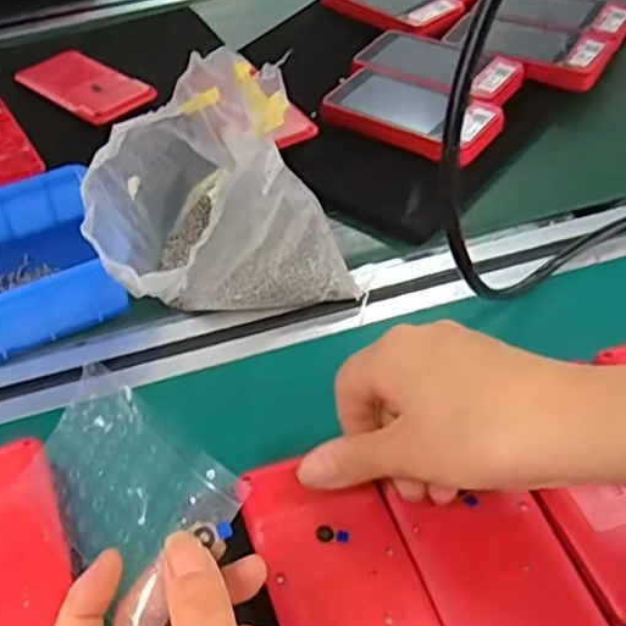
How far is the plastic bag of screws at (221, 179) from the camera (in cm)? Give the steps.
Endpoints: (82, 231), (333, 233)
Real span: about 14.1 cm
Apparent span = sqrt((333 - 82)^2 + (233 - 231)^2) = 251 px
Focal length: about 730 px
Depth = focal length * real span / apparent span = 730 * 14.1 / 251 = 41.0 cm
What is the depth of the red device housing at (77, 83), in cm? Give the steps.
Endpoints: (15, 76), (157, 94)
Real span: about 11.7 cm
Apparent span = sqrt((157 - 15)^2 + (94 - 76)^2) = 143 px
Depth = focal length * real span / apparent span = 730 * 11.7 / 143 = 59.7 cm
